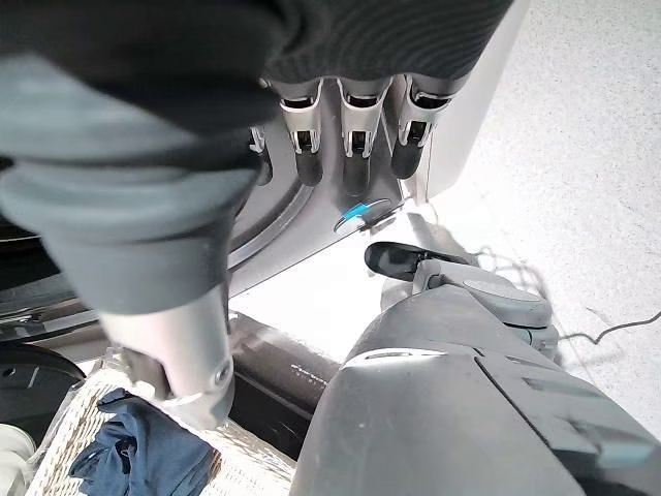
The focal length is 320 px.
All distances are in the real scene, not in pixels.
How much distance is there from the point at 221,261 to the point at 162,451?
367 mm

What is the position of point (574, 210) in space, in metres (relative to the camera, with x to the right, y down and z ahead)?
(0.453, -0.093, 0.570)

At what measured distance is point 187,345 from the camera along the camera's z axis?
71 mm

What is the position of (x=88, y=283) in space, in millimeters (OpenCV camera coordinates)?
(-42, 4, 60)

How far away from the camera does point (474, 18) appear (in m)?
0.060

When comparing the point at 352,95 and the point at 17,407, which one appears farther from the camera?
the point at 17,407

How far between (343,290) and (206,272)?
2.078 feet

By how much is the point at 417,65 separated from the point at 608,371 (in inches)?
28.89

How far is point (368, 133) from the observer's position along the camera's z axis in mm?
155

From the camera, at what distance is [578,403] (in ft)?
0.202

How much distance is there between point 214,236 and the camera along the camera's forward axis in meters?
0.062

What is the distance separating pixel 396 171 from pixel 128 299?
13.3cm

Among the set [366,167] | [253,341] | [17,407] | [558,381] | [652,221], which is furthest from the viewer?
[253,341]

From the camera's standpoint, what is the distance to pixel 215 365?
0.256 feet

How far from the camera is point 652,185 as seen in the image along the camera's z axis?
52.7 centimetres

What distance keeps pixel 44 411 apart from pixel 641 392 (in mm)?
930

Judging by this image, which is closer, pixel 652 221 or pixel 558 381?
pixel 558 381

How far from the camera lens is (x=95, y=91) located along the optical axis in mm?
41

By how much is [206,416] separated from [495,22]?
10.9cm

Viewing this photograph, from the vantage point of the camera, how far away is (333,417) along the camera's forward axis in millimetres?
69

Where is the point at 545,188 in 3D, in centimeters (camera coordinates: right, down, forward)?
(41.4, -13.5, 58.7)

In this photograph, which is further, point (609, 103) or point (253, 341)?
point (253, 341)

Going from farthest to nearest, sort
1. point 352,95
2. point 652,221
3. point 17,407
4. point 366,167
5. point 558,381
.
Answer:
point 652,221, point 17,407, point 366,167, point 352,95, point 558,381
